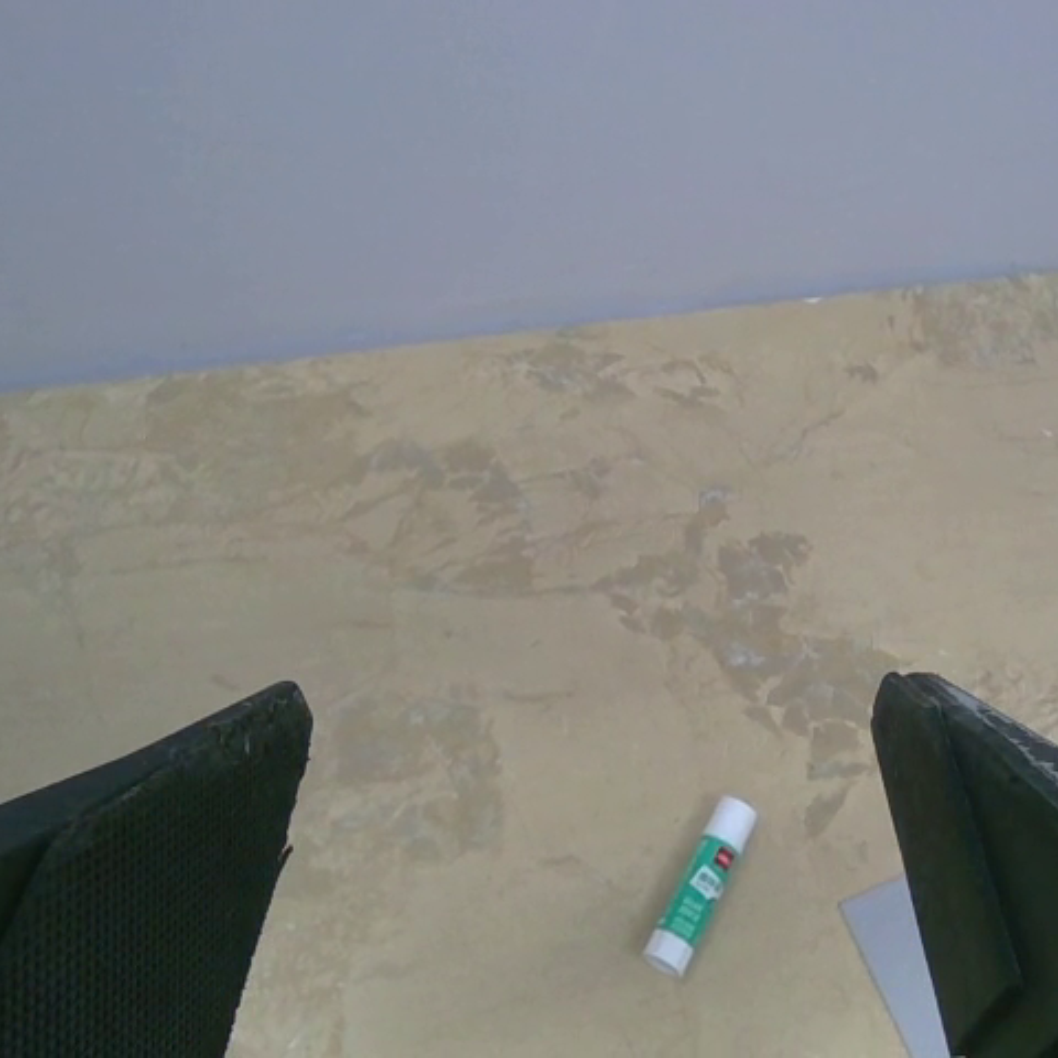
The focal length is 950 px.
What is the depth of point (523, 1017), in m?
0.394
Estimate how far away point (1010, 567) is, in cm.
58.2
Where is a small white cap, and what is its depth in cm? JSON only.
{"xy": [666, 953], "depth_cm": 40.3}
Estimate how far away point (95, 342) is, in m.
0.492
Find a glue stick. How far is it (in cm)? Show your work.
Position in the image: (730, 825)
Edge pixels: (659, 970), (743, 803)
Size in the image = sqrt((743 - 659)^2 + (970 - 803)^2) = 187 px
Actual size ≈ 8.2 cm
Distance from the camera = focal length * actual size / size in the image = 950 * 8.2 / 187 = 41.7 cm
